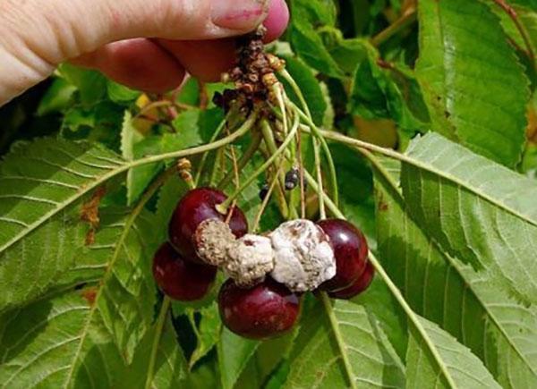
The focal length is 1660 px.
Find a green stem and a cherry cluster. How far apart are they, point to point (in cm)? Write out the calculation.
Green stem: at (199, 147), depth ≈ 47.9 cm
Cherry cluster: at (264, 295), depth ≈ 44.6 cm
Offset in the image plane ≈ 4.5 cm
Depth offset = 47.9 − 44.6 = 3.3 cm
Distance = √(offset in the image plane² + depth offset²) = √(4.5² + 3.3²) = 5.6 cm
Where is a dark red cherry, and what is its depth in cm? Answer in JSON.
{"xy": [258, 308], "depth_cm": 44.5}
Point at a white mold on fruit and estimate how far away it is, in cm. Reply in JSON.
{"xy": [302, 256], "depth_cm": 44.2}
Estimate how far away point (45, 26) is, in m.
0.459
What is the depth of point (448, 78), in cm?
57.4
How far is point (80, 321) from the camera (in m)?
0.512
